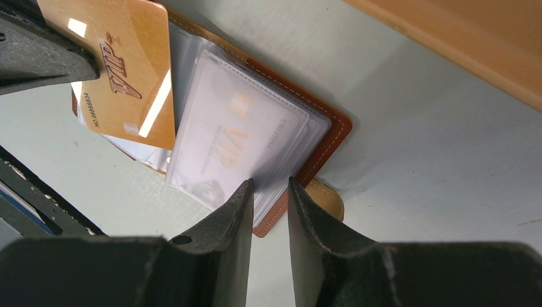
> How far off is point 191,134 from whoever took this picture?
I'd say 0.147 meters.
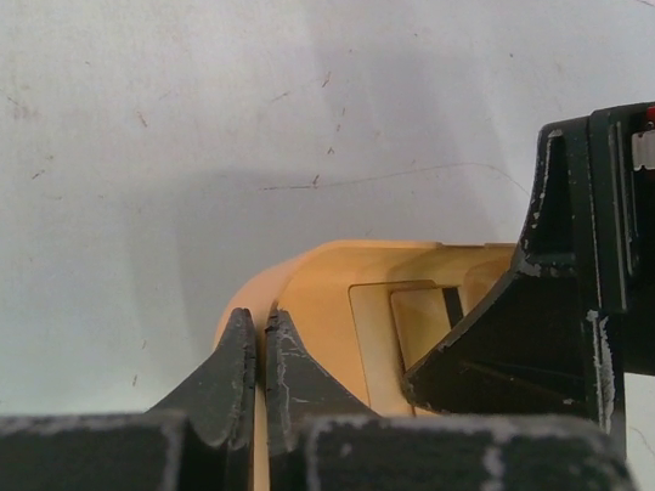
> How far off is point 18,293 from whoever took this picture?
I'd say 0.193 meters.
